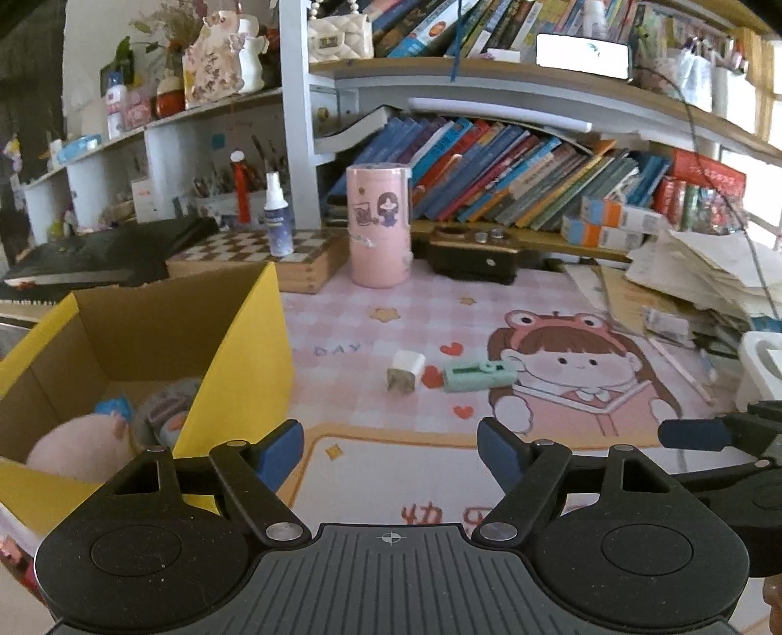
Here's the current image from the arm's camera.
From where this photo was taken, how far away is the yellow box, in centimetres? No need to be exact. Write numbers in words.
twenty-one centimetres

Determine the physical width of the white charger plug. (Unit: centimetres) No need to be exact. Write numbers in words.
three centimetres

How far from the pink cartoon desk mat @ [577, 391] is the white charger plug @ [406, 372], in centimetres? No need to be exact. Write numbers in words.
seventeen centimetres

